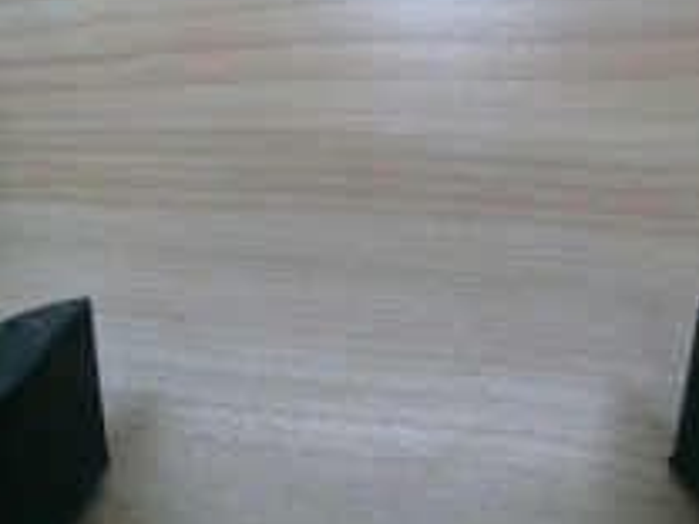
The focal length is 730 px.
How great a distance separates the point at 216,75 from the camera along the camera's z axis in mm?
137

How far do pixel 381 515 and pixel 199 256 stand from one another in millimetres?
49

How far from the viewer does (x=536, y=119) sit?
13.3cm

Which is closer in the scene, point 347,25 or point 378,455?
point 378,455

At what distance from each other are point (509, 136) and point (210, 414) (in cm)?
7.1

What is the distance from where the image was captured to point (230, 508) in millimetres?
97

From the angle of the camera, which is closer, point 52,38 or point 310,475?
point 310,475

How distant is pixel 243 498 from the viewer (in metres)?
0.10

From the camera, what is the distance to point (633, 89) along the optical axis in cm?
13.7

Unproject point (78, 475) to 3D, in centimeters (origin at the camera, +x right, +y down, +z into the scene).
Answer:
(-3.0, 2.4, 7.9)

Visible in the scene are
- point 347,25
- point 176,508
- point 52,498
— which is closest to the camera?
point 52,498

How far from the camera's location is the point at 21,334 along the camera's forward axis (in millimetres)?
75

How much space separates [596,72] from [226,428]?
0.09 metres

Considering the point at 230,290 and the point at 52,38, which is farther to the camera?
the point at 52,38

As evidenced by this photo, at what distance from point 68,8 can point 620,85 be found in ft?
0.35

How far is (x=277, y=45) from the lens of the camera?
5.56 inches

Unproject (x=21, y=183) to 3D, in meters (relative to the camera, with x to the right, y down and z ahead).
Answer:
(-0.056, -0.013, 0.124)

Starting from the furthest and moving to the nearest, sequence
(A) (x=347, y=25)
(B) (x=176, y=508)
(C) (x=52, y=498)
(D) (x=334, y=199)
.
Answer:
(A) (x=347, y=25) → (D) (x=334, y=199) → (B) (x=176, y=508) → (C) (x=52, y=498)

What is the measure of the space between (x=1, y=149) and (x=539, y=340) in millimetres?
97

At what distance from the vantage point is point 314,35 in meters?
0.14

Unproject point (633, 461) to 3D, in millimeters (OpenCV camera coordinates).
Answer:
(39, 28, 101)

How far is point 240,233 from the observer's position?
119 mm
